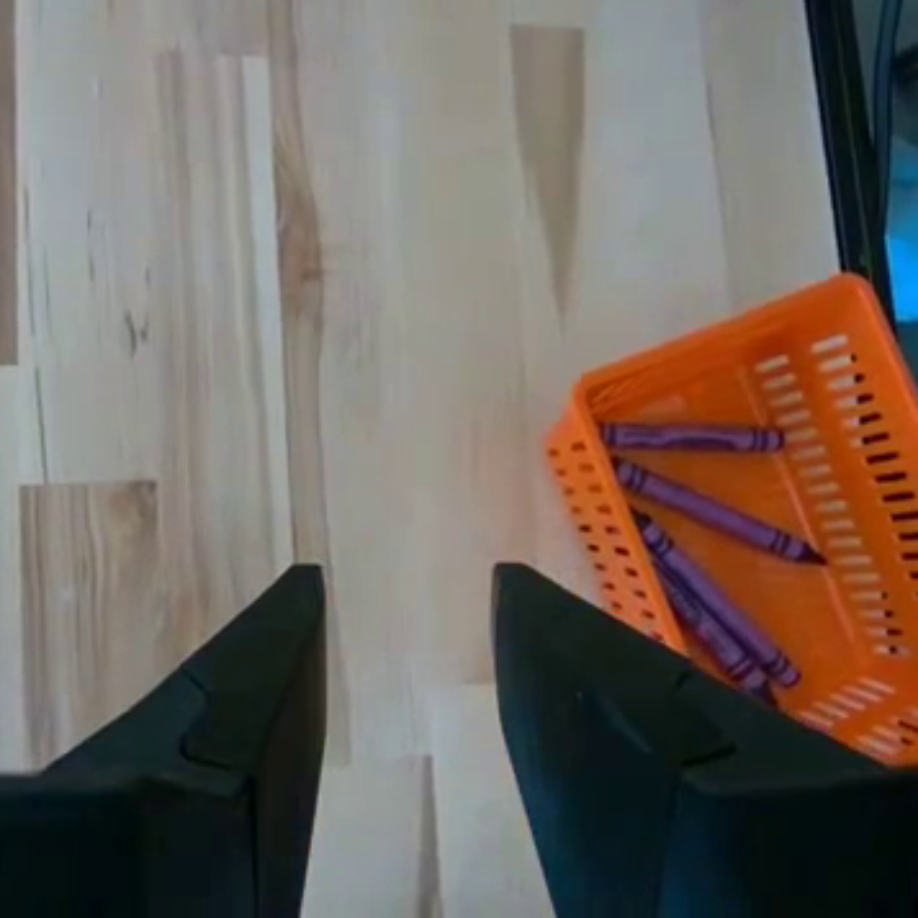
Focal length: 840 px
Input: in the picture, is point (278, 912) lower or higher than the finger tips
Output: lower
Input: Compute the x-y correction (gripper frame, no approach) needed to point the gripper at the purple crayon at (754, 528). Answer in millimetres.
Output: right: 141 mm, down: 71 mm
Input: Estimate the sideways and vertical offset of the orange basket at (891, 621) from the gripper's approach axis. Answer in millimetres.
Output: right: 188 mm, down: 100 mm
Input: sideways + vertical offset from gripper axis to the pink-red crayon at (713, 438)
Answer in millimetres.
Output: right: 126 mm, down: 41 mm
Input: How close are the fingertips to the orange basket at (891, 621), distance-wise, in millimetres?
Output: 269 mm
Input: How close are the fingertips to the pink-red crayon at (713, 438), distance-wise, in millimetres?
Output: 235 mm
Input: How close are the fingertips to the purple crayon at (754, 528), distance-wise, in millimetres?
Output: 241 mm
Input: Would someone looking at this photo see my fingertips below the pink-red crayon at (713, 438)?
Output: yes
